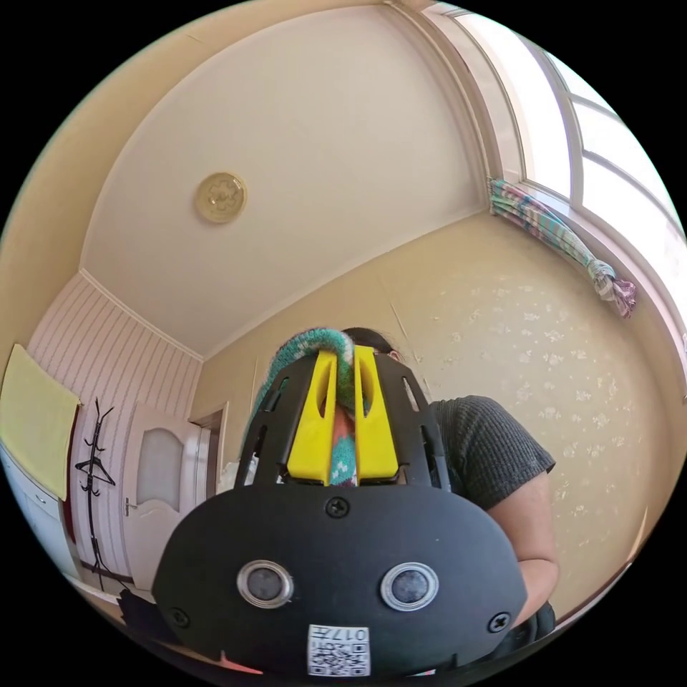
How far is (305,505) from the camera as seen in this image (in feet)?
0.151

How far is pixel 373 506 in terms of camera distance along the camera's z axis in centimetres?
4.6

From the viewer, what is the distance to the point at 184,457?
1618 mm
